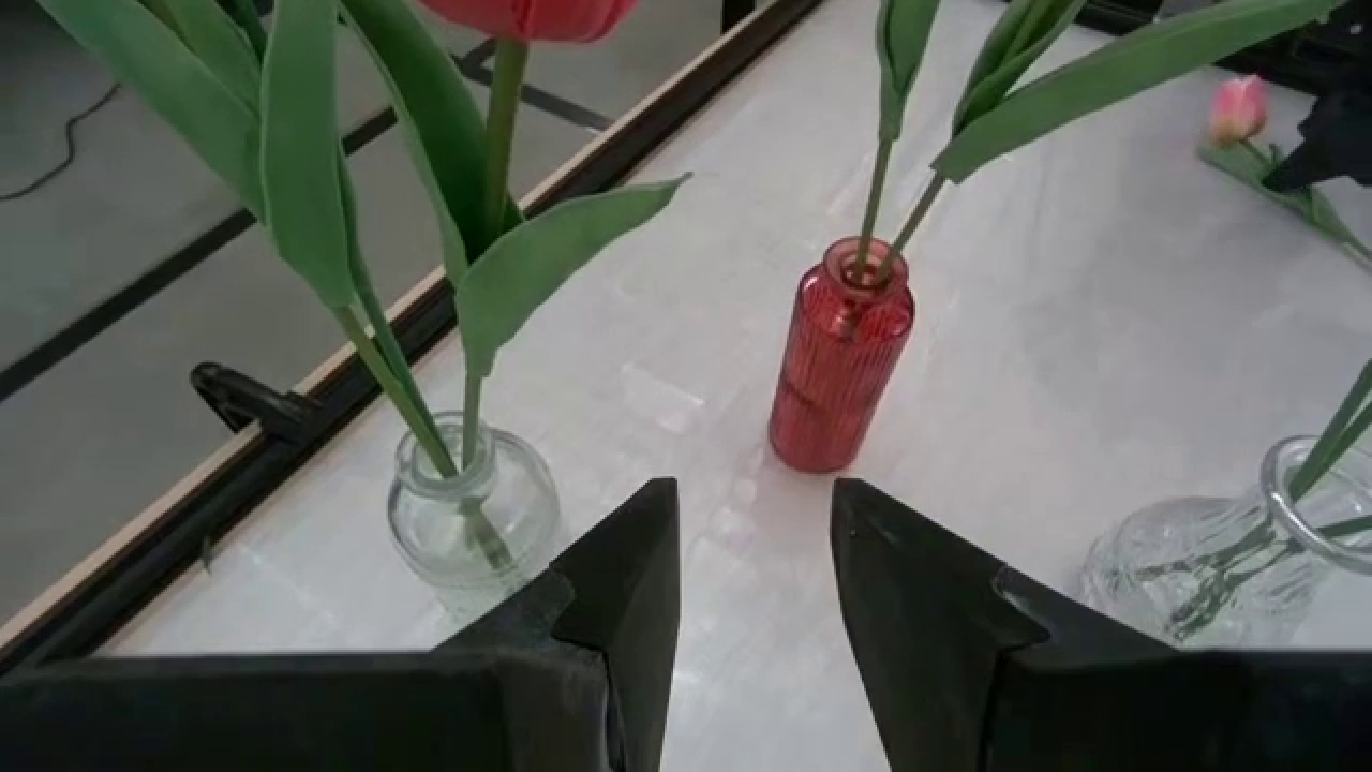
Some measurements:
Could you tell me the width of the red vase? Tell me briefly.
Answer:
The red vase: about 0.047m.
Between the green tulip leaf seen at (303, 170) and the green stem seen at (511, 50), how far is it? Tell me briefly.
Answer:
0.082m
